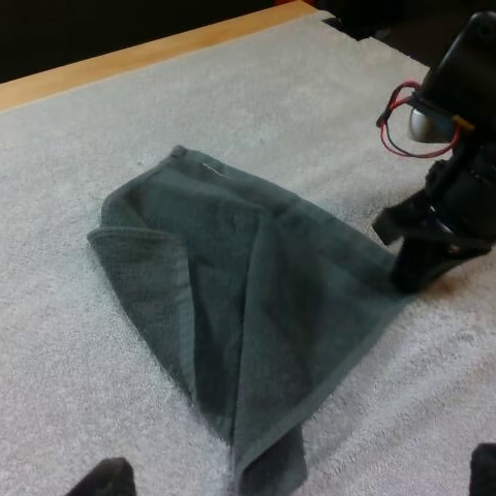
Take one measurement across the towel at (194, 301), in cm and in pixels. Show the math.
Physical size ≈ 22.9 cm
Endpoints: (88, 239), (336, 384)
Size in the image = √((336 - 88)² + (384 - 239)²) = 287 px
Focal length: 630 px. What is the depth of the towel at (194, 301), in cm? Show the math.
Depth = focal length × physical size / size in the image = 630 × 22.9 / 287 = 50.3 cm
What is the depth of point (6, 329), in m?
0.444
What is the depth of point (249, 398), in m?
0.422
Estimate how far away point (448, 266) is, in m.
0.472
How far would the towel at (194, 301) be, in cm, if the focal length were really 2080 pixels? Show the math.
Depth = focal length × physical size / size in the image = 2080 × 22.9 / 287 = 166.0 cm
